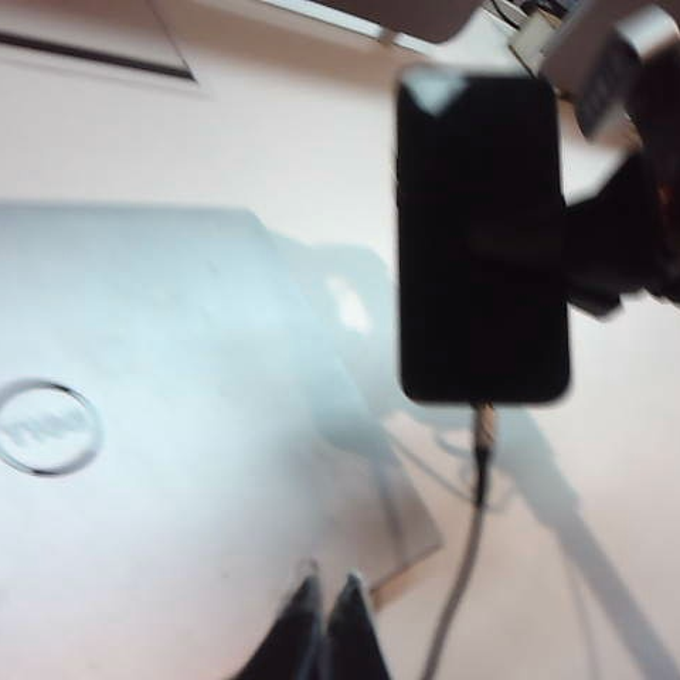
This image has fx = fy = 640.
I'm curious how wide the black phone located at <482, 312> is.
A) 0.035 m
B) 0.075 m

B

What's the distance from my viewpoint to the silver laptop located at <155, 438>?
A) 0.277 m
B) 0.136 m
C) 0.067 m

A

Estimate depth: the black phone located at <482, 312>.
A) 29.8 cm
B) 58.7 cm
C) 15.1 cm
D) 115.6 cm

A

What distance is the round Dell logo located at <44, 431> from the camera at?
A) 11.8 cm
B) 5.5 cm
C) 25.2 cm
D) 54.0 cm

C

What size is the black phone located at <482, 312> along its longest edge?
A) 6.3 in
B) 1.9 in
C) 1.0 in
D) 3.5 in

A

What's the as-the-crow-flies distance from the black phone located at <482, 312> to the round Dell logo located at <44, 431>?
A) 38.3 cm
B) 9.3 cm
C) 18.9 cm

C

